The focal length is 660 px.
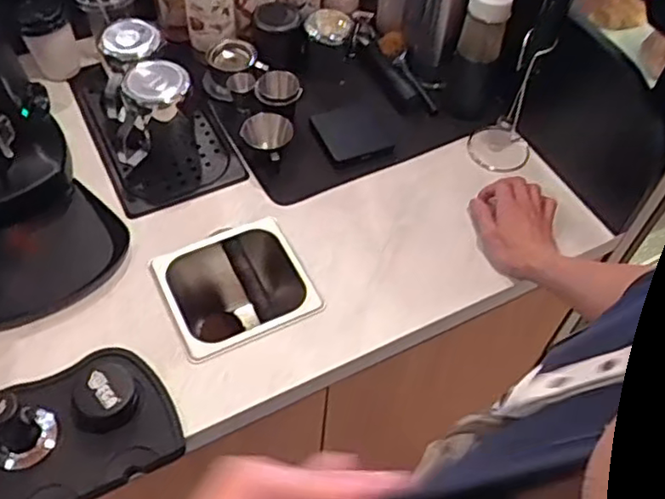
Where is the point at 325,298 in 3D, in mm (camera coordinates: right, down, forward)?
(-9, 59, 801)

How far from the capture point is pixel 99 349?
2.428ft

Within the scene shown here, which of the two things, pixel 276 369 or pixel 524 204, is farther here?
pixel 524 204

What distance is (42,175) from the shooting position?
2.738ft

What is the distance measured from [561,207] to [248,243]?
0.414 metres

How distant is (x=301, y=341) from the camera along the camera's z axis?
2.492 ft

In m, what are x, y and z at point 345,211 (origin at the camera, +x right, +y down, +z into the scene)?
(0.018, -0.051, 0.884)

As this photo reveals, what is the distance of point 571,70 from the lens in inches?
32.06

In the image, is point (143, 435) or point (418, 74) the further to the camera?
point (418, 74)

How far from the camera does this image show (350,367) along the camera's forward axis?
76.6 centimetres

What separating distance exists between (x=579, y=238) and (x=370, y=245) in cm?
27.5

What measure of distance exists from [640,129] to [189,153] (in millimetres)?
600

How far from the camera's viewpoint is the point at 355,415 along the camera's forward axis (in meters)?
1.027

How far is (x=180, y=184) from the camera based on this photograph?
90.0 cm

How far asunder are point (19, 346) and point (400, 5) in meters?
0.731

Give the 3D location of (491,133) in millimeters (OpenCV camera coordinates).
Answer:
(230, -168, 960)

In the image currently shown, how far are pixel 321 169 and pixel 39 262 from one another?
15.13 inches

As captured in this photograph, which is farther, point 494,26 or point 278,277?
point 278,277

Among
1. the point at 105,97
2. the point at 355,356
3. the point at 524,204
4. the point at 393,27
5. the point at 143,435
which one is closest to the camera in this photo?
the point at 143,435

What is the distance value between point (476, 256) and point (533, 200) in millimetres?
103

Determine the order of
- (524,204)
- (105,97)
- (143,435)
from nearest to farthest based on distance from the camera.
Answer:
1. (143,435)
2. (524,204)
3. (105,97)

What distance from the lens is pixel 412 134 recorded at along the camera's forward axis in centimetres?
95.9

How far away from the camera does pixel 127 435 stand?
0.686 m
